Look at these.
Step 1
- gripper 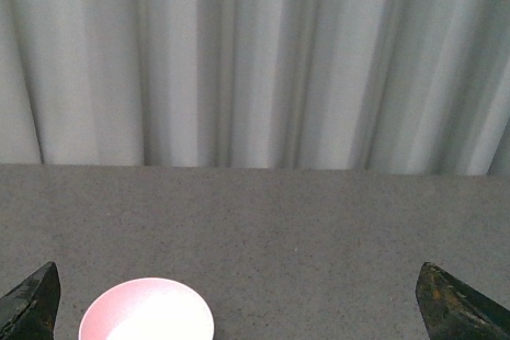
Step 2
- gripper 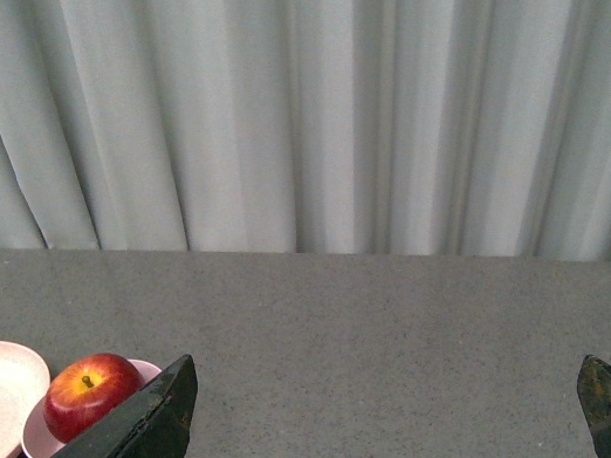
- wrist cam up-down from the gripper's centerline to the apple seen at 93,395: 20.8cm down.
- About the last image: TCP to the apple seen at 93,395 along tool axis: 19.1cm.
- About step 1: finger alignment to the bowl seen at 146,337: 5.6cm to the left, 29.1cm down.
